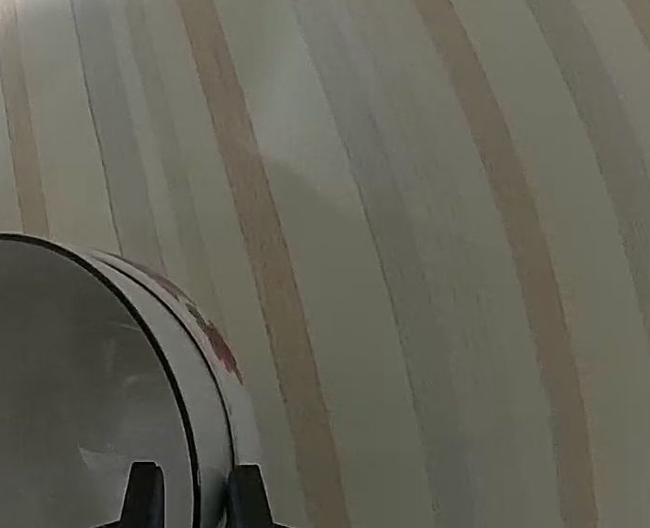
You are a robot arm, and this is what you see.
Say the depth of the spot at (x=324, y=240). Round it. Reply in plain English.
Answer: The estimated depth of the spot at (x=324, y=240) from the camera is 19 cm.
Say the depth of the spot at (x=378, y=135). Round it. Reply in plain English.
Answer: The estimated depth of the spot at (x=378, y=135) from the camera is 19 cm.
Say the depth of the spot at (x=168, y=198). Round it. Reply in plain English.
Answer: The estimated depth of the spot at (x=168, y=198) from the camera is 20 cm.
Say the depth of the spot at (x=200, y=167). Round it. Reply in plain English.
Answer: The estimated depth of the spot at (x=200, y=167) from the camera is 20 cm.
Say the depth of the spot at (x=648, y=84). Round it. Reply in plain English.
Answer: The estimated depth of the spot at (x=648, y=84) from the camera is 18 cm.
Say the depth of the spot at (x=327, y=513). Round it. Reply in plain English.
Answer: The estimated depth of the spot at (x=327, y=513) from the camera is 18 cm.
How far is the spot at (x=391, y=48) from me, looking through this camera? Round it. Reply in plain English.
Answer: The distance between the lens and the spot at (x=391, y=48) is 19 cm.
